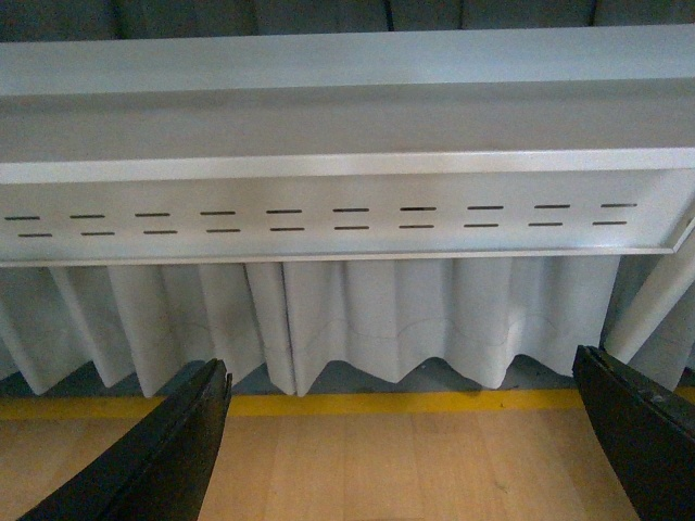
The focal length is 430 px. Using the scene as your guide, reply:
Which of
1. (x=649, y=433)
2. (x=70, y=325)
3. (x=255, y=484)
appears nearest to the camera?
(x=649, y=433)

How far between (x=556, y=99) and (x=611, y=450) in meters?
0.508

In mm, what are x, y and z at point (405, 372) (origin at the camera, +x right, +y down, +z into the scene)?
(96, 180, 726)

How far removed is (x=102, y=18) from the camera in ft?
1.663

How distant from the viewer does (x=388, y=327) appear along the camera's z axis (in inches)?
28.28

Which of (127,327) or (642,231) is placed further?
(127,327)

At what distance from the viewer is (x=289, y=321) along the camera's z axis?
2.261ft

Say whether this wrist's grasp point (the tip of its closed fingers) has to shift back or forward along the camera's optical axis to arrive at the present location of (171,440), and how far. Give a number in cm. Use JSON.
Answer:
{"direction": "back", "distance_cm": 2.6}

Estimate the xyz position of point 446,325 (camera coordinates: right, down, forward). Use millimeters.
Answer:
(171, 103, 752)

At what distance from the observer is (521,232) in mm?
574

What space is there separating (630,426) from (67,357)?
91.1 cm

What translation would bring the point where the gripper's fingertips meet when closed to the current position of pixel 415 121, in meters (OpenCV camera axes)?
(0.065, -0.179, 0.366)

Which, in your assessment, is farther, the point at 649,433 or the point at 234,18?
the point at 234,18

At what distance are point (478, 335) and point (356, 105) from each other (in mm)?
429

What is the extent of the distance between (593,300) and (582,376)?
686 millimetres

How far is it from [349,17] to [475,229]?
0.996ft

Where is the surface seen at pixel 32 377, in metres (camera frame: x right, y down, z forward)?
(-0.536, 0.189, 0.726)

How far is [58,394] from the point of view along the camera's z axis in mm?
875

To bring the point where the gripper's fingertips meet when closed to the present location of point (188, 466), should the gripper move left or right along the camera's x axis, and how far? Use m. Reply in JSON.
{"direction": "left", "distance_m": 0.038}

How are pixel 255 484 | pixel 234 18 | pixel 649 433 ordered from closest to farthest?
pixel 649 433 < pixel 234 18 < pixel 255 484

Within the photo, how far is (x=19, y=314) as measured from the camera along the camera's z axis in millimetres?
696

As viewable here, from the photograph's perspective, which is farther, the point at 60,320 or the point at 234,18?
the point at 60,320

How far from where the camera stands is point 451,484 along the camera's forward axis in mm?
670

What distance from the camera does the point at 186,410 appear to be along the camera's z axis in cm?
8.0

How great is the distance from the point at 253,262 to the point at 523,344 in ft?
1.477

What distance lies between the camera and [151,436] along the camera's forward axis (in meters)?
0.074

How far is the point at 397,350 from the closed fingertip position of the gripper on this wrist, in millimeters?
629
